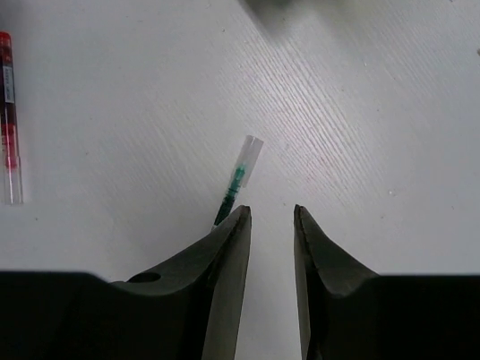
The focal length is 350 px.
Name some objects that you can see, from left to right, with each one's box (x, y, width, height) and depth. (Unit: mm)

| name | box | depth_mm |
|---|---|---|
| red marker | [0, 32, 23, 173] | 287 |
| green marker | [213, 136, 50, 92] | 309 |

